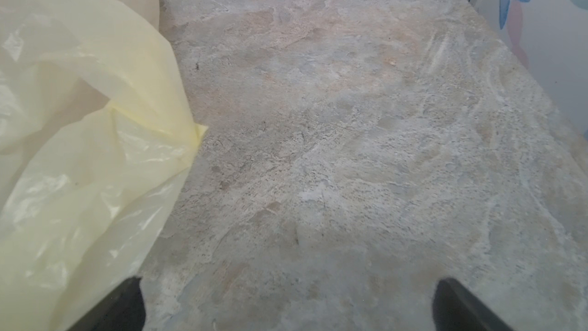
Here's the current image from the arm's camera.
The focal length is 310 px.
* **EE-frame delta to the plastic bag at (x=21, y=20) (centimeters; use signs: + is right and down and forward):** [-10.5, -6.7, 5.8]
